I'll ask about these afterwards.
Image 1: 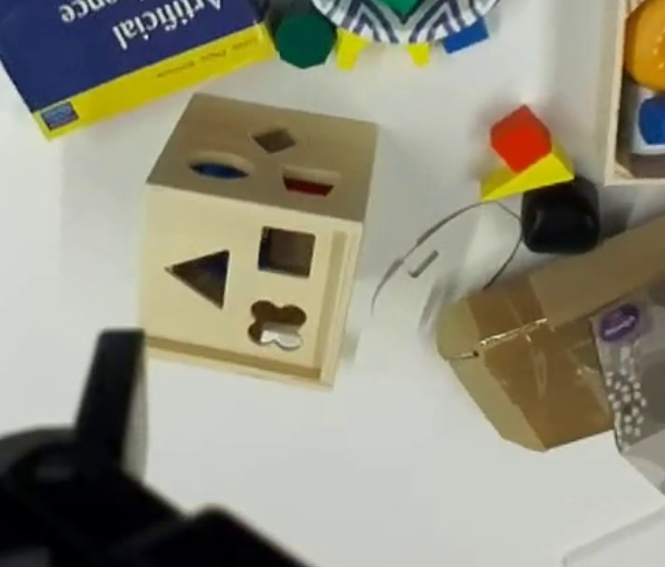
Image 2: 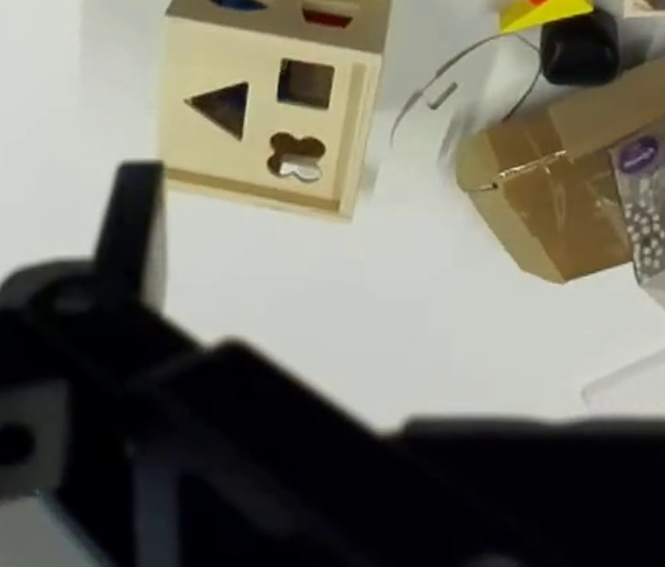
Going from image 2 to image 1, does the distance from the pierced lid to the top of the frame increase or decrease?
increase
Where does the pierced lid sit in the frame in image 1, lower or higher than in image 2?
lower
